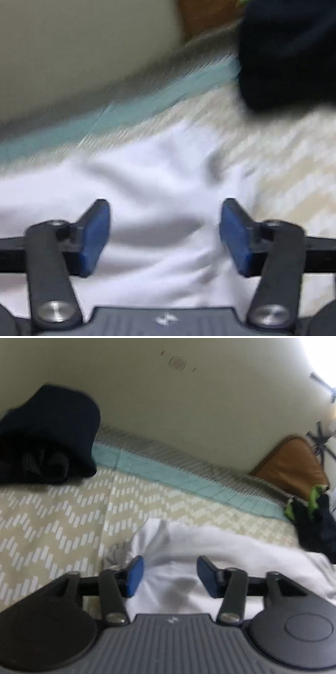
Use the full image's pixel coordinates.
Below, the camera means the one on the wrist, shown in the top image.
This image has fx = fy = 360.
spatial distance the point at (209, 3) to the point at (175, 95) (m)	0.146
the point at (111, 53) depth (m)	0.537
viewer distance to the point at (175, 95) (m)	0.414
closer: the point at (294, 106) or the point at (188, 50)	point at (294, 106)
